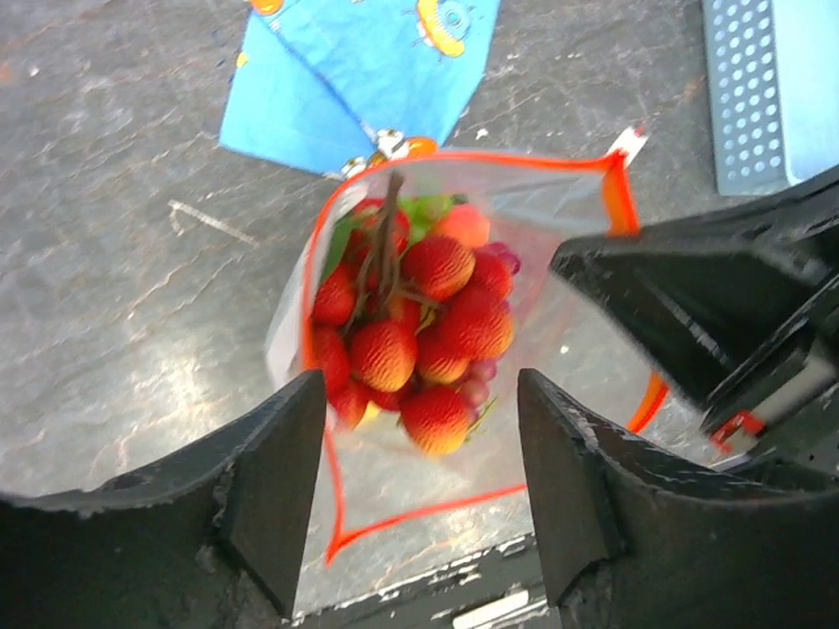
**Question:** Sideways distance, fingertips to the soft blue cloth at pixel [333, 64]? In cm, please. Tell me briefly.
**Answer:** 6.9 cm to the left, more or less.

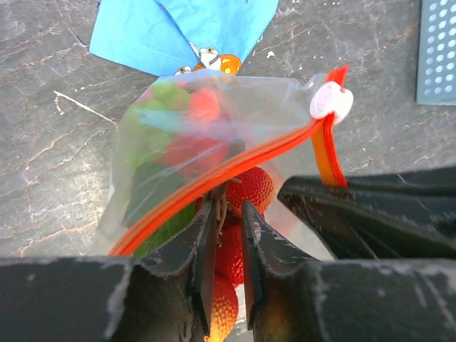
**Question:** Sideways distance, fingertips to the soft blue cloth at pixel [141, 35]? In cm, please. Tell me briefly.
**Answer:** 9.7 cm to the left, more or less.

